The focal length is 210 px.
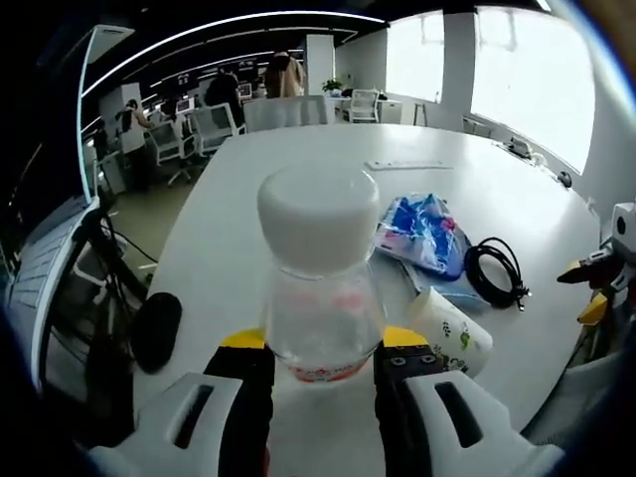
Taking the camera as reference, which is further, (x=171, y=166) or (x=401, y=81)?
(x=401, y=81)

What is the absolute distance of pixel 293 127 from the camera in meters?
0.89

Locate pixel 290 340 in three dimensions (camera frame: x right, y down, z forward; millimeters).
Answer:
(-12, 38, 70)

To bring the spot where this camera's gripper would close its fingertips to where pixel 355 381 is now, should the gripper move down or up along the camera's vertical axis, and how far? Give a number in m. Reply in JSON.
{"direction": "down", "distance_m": 0.075}

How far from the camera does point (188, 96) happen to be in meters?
2.18

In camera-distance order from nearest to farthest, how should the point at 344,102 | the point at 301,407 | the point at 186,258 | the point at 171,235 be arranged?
the point at 301,407 < the point at 186,258 < the point at 171,235 < the point at 344,102

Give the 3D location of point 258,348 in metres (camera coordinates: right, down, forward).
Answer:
(-0.030, 0.052, 0.085)

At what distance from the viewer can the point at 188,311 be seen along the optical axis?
199 millimetres

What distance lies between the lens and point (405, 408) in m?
0.05

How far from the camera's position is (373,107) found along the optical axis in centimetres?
279.8

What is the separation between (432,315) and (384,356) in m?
0.07

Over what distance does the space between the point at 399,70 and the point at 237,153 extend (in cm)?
415.4

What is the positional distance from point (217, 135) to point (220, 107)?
0.34m

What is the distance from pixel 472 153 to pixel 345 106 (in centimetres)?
281.7

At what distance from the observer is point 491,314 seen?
0.18 metres

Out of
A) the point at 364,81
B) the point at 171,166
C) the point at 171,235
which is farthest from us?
the point at 364,81

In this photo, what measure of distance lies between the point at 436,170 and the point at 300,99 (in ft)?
2.63

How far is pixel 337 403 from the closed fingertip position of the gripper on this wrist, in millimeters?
92

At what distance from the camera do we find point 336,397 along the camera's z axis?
0.14 m

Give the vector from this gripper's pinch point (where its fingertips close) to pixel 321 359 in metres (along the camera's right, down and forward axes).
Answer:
(0.001, -0.004, -0.054)

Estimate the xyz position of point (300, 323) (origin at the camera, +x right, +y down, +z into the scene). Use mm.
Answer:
(-8, 29, 66)

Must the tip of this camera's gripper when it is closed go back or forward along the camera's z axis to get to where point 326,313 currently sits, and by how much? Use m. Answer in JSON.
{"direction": "back", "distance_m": 0.060}

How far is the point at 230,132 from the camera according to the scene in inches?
79.82

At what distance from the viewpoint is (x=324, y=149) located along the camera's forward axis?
601 millimetres

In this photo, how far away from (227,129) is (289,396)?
257.7 centimetres

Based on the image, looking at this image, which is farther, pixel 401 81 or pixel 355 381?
pixel 401 81

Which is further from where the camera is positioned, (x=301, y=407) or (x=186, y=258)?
(x=186, y=258)
